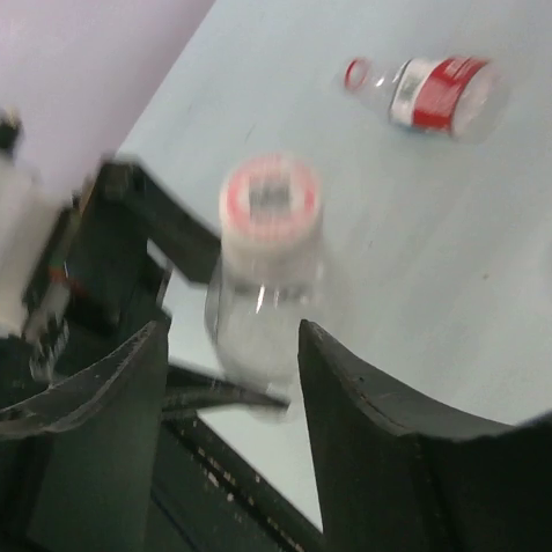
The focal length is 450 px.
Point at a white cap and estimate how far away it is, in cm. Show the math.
Position in the image: (270, 197)
Opposite edges: (220, 218), (320, 211)
Size in the image = √((320 - 220)² + (218 - 211)²) = 100 px
True size ≈ 2.7 cm
Depth = focal length × true size / size in the image = 450 × 2.7 / 100 = 12.2 cm
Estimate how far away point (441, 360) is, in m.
0.360
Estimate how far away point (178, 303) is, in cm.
53.5
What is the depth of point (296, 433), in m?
0.404
